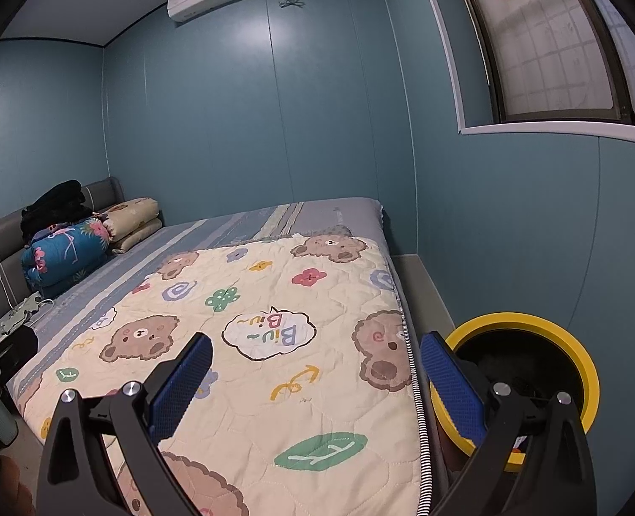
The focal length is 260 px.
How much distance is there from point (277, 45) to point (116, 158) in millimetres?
1827

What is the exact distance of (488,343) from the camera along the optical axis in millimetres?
347

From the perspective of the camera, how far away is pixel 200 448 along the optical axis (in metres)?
0.25

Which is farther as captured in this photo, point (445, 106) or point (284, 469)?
point (445, 106)

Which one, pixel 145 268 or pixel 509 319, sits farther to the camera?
pixel 145 268

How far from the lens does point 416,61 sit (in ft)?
3.43

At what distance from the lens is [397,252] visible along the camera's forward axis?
1894 mm

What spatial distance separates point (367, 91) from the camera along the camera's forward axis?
146.1cm

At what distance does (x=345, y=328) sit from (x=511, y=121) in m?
0.91

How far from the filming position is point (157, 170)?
6.067 ft

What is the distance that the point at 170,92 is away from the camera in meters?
1.56

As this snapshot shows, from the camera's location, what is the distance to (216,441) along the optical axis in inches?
10.22

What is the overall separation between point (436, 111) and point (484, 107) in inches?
11.80

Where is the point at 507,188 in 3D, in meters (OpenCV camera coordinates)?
(0.532, -0.196, 0.567)

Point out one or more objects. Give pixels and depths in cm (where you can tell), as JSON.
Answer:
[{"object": "quilt", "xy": [273, 366], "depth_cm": 39.8}, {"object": "bin", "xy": [570, 337]}, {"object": "bed", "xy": [340, 209]}]

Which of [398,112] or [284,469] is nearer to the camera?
[284,469]

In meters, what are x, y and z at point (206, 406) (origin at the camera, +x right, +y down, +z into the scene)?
(-0.170, 0.227, 0.324)

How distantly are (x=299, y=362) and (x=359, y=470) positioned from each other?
21.4 cm
